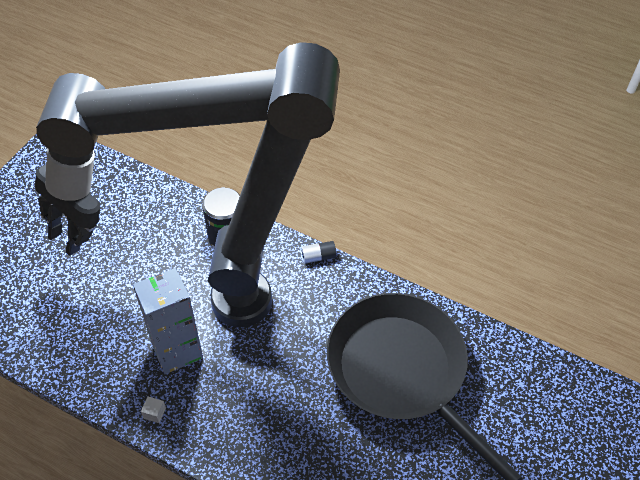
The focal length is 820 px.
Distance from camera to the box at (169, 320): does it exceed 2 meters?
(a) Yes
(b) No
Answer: (b) No
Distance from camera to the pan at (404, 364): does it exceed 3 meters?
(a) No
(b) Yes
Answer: (a) No
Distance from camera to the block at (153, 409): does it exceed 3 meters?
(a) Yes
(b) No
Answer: (b) No
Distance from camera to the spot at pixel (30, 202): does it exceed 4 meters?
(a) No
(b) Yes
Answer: (a) No
